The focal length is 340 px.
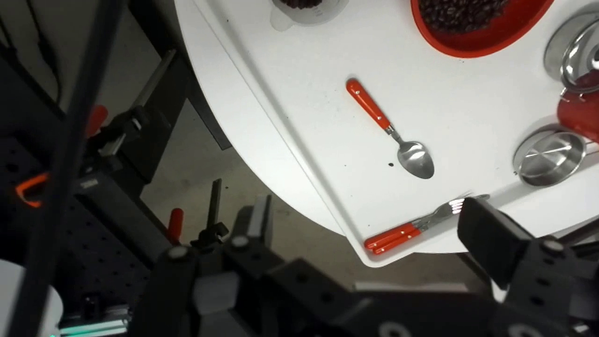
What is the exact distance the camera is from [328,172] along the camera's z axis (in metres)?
0.502

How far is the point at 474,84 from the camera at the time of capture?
0.462 meters

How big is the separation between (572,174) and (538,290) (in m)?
0.561

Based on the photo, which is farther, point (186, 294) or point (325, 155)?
point (325, 155)

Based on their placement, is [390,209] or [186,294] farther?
[390,209]

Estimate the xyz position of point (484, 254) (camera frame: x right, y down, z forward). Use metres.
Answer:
(0.076, 0.035, 0.140)

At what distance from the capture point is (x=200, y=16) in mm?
364

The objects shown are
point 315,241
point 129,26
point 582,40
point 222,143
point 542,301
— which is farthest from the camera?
point 315,241

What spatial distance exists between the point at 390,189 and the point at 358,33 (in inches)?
9.55

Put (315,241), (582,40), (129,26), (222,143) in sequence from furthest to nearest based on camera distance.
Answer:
(315,241), (222,143), (129,26), (582,40)

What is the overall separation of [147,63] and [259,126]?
2.857 ft

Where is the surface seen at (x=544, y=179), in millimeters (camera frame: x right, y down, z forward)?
(373, 16, 521)

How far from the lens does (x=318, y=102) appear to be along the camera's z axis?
17.41 inches

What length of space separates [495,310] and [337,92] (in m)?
0.380

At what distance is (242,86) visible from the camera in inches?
16.23

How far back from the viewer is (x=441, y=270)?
2.137 metres

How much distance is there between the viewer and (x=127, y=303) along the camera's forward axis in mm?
429

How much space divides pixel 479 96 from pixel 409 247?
0.259m

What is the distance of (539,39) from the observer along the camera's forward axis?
0.439 metres

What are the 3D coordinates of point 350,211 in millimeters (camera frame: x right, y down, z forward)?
(82, 69, 548)

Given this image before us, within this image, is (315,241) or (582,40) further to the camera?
(315,241)

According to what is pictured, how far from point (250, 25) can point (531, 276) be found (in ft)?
1.199

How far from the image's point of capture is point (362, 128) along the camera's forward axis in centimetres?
47.2
